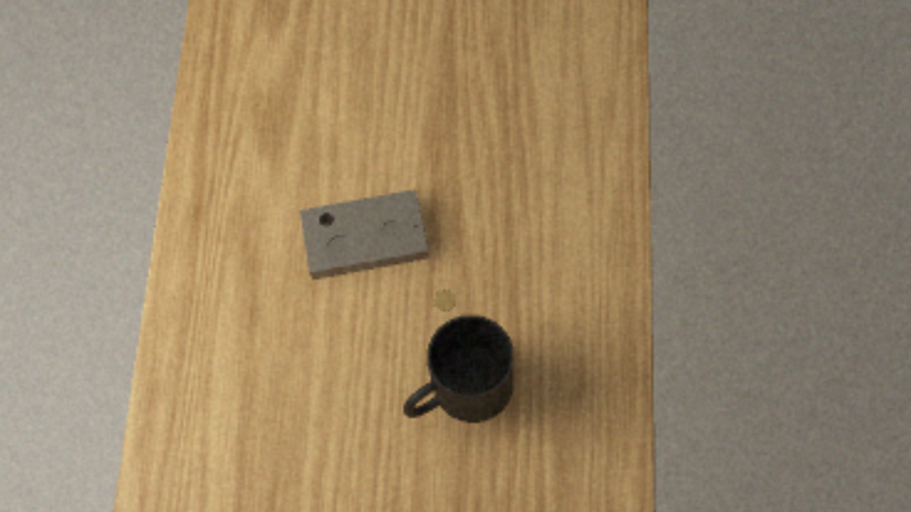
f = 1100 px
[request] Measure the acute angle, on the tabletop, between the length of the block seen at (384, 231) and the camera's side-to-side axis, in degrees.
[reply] 10
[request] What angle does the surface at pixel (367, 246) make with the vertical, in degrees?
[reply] 90
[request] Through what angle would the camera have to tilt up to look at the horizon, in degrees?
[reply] 66
